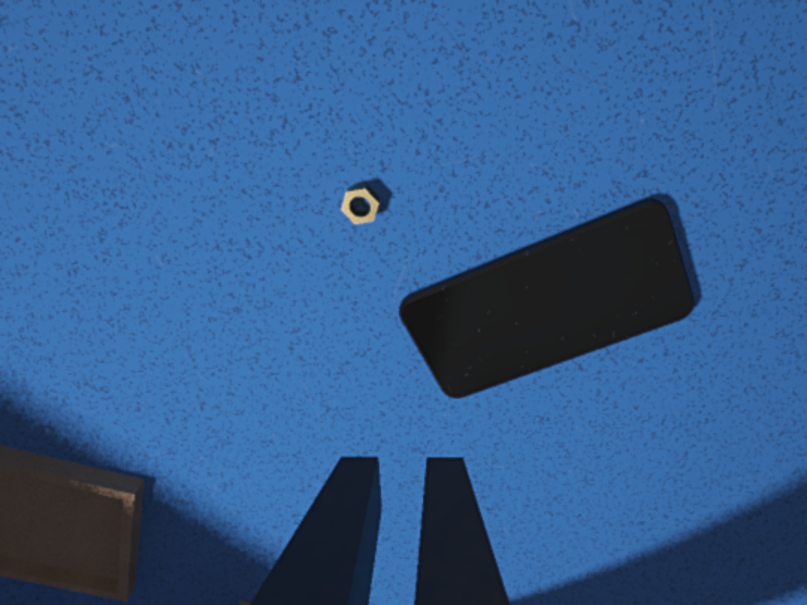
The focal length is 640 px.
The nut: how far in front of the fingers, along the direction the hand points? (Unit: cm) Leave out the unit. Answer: 21.2
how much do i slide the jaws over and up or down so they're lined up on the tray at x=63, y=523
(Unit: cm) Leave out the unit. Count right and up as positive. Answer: [-26.0, -22.8]
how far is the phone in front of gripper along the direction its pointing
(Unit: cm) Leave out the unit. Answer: 20.9
